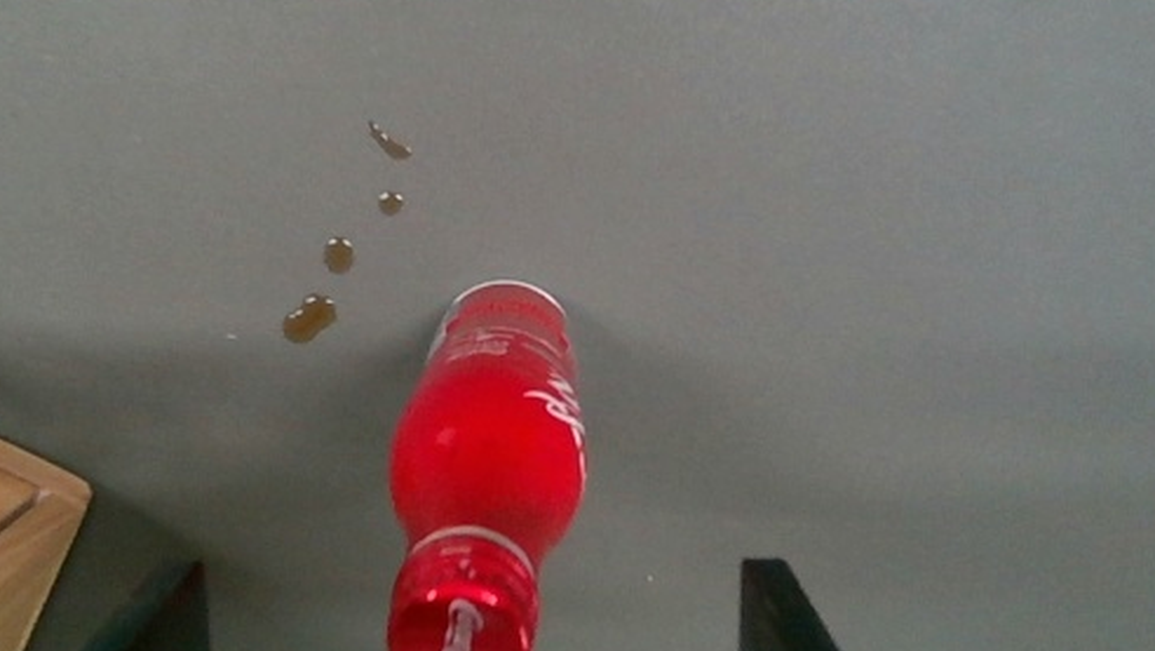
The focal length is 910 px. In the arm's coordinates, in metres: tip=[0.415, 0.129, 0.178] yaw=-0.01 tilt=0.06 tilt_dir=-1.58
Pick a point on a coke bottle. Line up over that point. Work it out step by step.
Coke bottle: pixel (487, 459)
Where the gripper would land: (470, 527)
Offset right in the image ~ 0.002 m
Offset up in the image ~ -0.002 m
Image right, in the arm's axes = (cos(yaw), sin(yaw)) = (cos(-0.01), sin(-0.01)) = (1.000, -0.010)
Image up, in the arm's axes = (-sin(yaw), cos(yaw)) = (0.010, 1.000)
Move = offset right * image right + offset up * image up = 0.002 * (1.000, -0.010) + (-0.002) * (0.010, 1.000) = (0.002, -0.002) m
Goal = tip + move = (0.415, 0.129) + (0.002, -0.002) = (0.417, 0.127) m
Length of the move = sqrt(0.002**2 + (-0.002)**2) = 0.003 m
Lined up before the move (within 0.02 m)? 0.003 < 0.02, so yes
